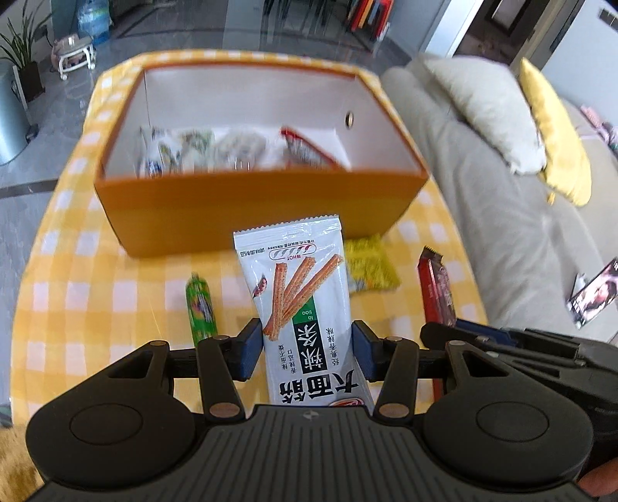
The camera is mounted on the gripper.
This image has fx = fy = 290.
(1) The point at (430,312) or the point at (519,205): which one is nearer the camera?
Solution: point at (430,312)
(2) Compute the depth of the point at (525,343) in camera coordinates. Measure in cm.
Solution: 16
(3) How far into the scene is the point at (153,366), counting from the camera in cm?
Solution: 7
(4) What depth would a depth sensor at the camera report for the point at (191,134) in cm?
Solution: 29
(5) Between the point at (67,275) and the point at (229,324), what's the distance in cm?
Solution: 19
